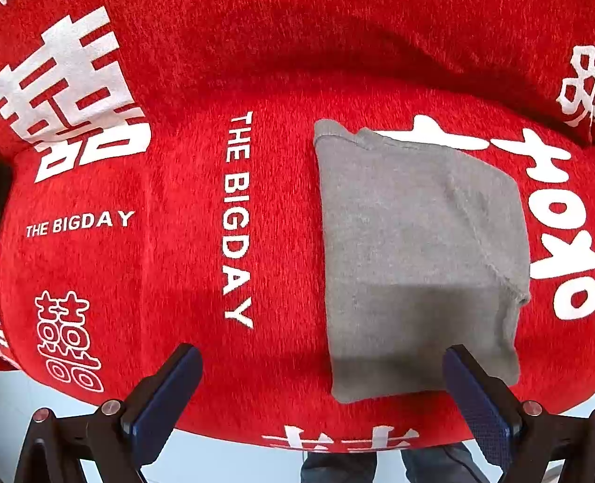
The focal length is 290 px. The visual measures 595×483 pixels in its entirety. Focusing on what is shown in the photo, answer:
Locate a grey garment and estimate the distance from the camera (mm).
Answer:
(417, 256), 263 mm

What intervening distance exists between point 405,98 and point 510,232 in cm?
24.7

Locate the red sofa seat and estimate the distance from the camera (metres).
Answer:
(168, 260), 0.366 metres

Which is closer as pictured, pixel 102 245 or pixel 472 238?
pixel 472 238

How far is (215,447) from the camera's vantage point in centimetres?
74.6

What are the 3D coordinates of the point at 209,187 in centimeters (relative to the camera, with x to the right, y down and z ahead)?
(-12.0, -7.4, 37.9)

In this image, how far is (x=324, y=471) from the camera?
0.366 m

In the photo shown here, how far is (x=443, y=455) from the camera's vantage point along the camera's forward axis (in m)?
0.328

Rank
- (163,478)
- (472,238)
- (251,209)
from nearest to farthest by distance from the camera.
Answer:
(472,238)
(251,209)
(163,478)

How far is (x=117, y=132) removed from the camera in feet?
1.468

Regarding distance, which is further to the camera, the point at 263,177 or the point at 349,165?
the point at 263,177

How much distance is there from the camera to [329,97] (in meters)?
0.391

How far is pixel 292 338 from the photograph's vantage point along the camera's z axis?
309 mm

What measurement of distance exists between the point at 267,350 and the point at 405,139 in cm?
32.1

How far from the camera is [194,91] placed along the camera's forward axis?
39.6 cm

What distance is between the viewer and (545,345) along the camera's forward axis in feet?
0.850

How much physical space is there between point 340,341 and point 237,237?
0.173 meters

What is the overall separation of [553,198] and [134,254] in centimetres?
64.1

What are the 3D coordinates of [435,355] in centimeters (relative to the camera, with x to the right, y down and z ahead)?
(13.5, 11.2, 24.7)
